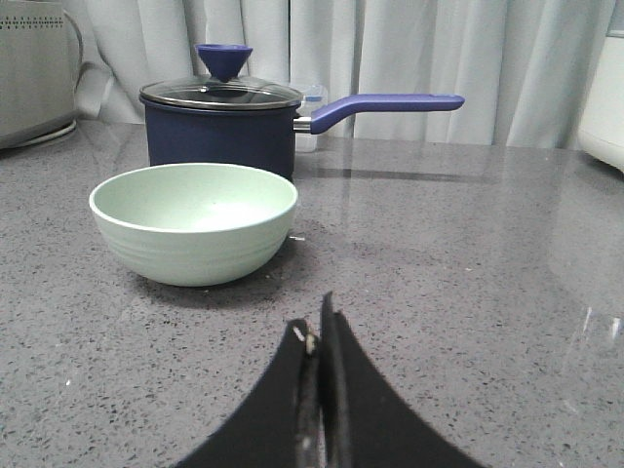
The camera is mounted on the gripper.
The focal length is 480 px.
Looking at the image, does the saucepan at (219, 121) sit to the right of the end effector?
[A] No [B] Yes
[A]
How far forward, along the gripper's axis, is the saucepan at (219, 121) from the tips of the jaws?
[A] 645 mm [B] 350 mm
[B]
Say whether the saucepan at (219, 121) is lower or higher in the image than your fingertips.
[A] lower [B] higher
[B]
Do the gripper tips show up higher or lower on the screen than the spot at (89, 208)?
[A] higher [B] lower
[B]
